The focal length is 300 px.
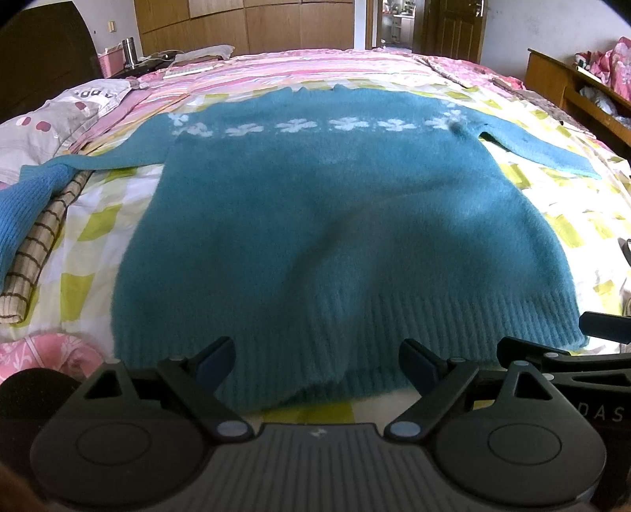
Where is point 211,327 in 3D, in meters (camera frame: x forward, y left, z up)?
(0.181, 0.070, -0.035)

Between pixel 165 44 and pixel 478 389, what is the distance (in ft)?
8.372

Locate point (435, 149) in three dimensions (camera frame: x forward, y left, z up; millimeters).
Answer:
(325, -148, 156)

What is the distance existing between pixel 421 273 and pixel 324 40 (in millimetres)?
2365

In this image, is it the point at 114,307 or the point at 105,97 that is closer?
the point at 114,307

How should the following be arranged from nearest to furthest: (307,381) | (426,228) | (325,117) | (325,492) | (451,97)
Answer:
1. (325,492)
2. (307,381)
3. (426,228)
4. (325,117)
5. (451,97)

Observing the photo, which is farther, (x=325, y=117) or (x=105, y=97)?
(x=105, y=97)

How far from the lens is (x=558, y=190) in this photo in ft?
1.014

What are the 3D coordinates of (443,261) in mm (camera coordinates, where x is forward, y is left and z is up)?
(212, -96, 10)

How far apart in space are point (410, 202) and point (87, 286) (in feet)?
0.990

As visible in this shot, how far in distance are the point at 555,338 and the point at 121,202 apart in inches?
18.15

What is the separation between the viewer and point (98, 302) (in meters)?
0.202

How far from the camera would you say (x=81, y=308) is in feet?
0.646

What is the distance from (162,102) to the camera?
0.627m

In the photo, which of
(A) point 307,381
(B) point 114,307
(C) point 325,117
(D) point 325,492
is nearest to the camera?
(D) point 325,492

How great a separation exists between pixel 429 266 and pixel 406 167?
5.61 inches

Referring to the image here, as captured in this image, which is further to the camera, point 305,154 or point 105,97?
point 105,97

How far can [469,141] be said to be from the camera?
33.2cm

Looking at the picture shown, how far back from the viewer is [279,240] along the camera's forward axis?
0.228 metres

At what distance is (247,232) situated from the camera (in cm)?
23.4

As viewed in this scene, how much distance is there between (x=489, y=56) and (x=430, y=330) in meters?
2.718

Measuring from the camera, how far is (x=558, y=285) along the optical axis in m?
0.194

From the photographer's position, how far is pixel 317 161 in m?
0.300
